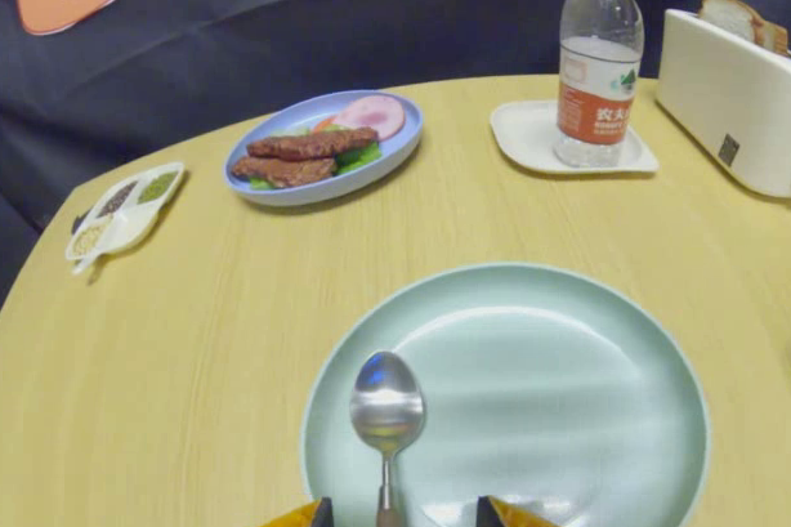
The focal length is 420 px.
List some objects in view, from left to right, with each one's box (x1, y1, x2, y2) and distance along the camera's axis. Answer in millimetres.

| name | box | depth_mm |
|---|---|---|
| white divided sauce dish | [64, 162, 184, 274] | 384 |
| blue oval plate | [224, 90, 424, 206] | 321 |
| brown meat patty | [232, 156, 336, 188] | 334 |
| brown meat patty | [247, 128, 377, 161] | 342 |
| pink ham slice | [334, 95, 405, 140] | 392 |
| white divided sauce dish | [490, 101, 660, 175] | 362 |

